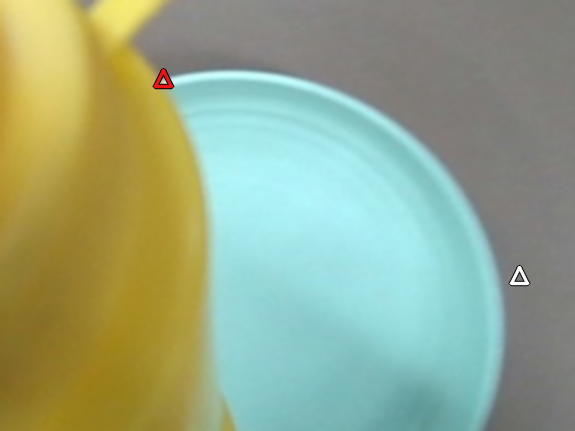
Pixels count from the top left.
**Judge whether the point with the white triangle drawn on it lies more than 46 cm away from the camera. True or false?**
false

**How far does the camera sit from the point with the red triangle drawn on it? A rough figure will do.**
It's roughly 31 cm from the lens.

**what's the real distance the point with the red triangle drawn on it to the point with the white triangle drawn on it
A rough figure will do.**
It's about 16 cm.

